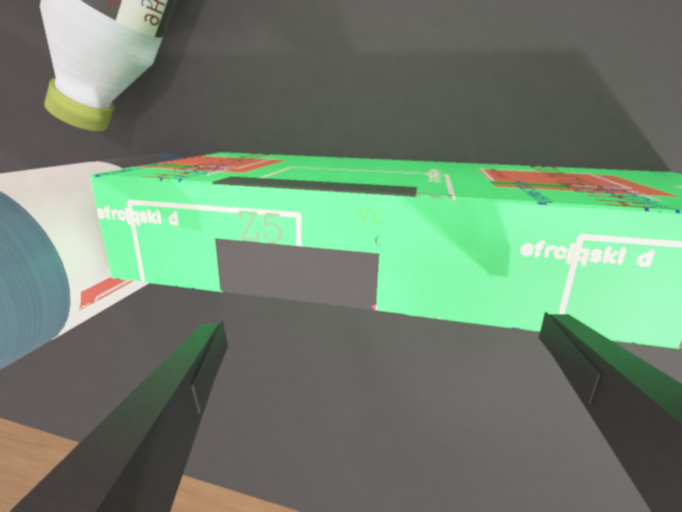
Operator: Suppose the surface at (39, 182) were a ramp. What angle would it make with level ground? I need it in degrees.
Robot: 90 deg
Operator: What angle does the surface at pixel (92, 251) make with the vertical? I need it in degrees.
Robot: 0 deg
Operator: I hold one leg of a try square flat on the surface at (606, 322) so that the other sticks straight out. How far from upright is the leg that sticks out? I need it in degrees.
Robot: 0 deg
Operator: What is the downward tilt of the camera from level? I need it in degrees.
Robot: 66 deg
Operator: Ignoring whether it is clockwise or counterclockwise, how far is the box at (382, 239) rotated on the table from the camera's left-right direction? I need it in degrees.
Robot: 1 deg
